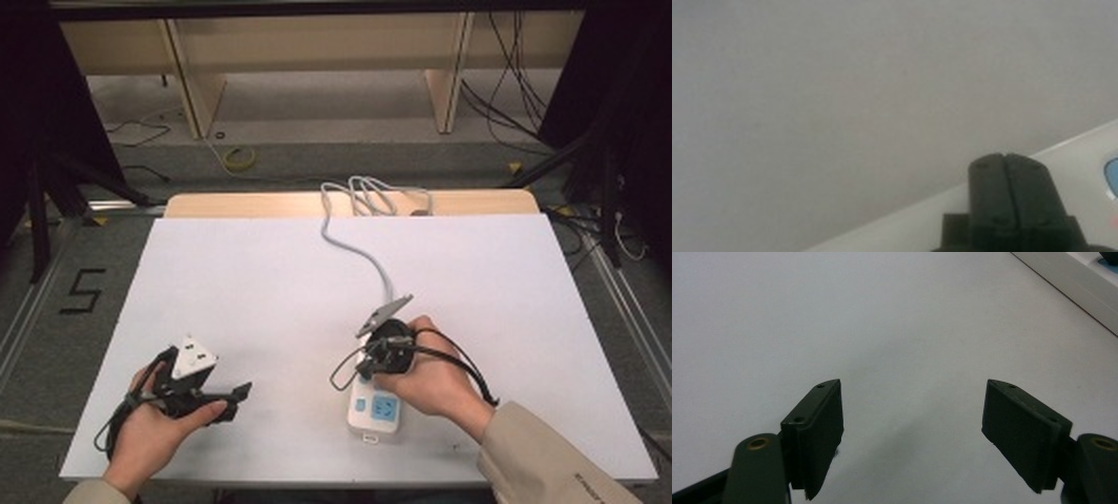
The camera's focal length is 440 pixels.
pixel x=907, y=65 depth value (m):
0.162
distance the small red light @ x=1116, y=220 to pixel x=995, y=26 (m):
0.086
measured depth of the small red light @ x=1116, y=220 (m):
0.100
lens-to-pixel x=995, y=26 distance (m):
0.159
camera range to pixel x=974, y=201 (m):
0.083
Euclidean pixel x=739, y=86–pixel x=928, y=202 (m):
0.096
